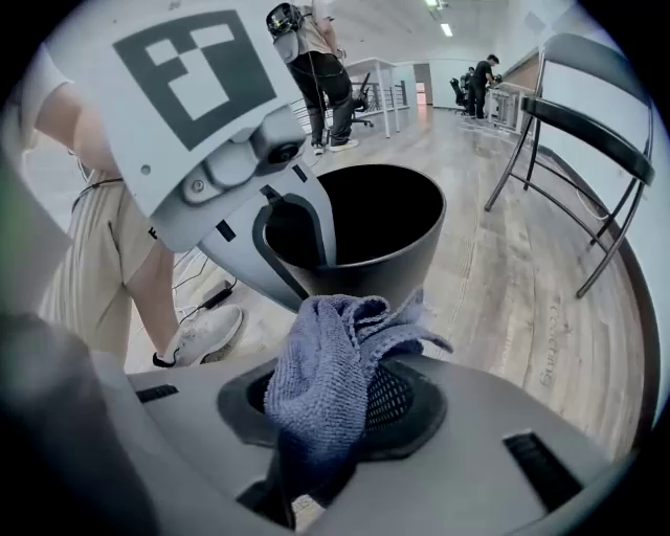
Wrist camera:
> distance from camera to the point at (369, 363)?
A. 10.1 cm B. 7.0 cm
B
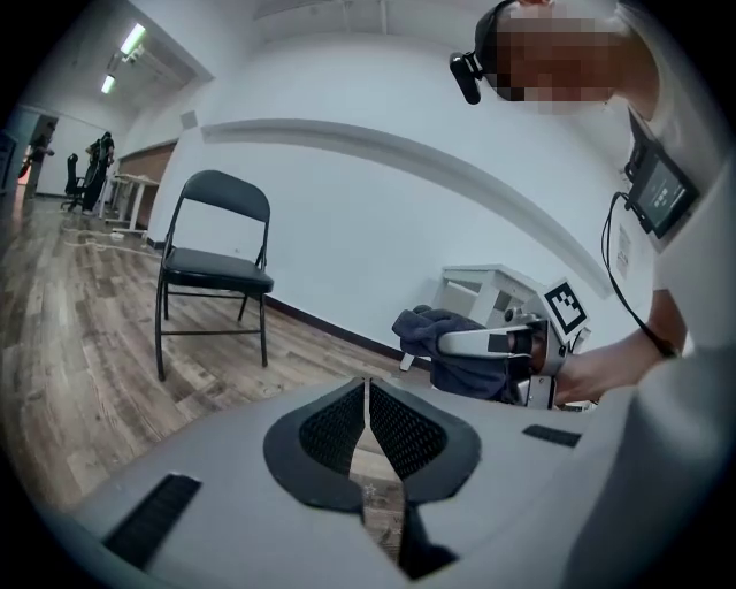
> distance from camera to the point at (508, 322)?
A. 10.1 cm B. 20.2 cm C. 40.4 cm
B
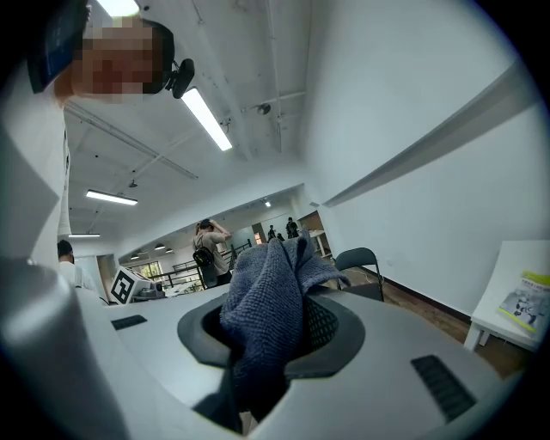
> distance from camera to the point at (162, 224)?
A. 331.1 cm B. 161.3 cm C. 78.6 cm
A
